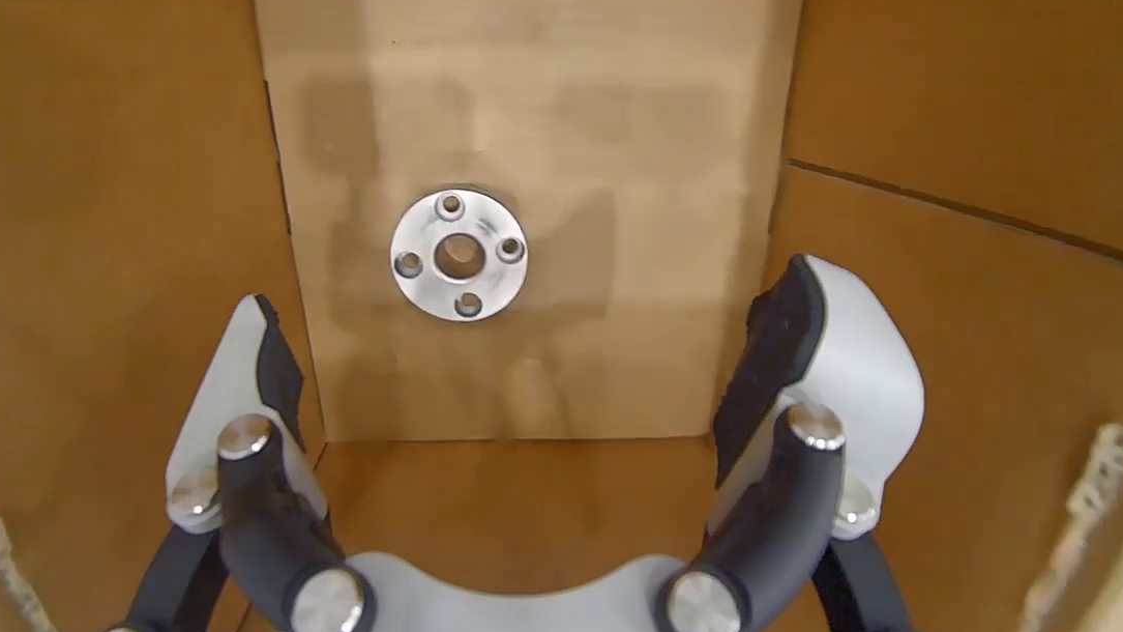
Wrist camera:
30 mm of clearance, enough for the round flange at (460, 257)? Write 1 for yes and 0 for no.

0

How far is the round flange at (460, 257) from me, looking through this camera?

about 208 mm

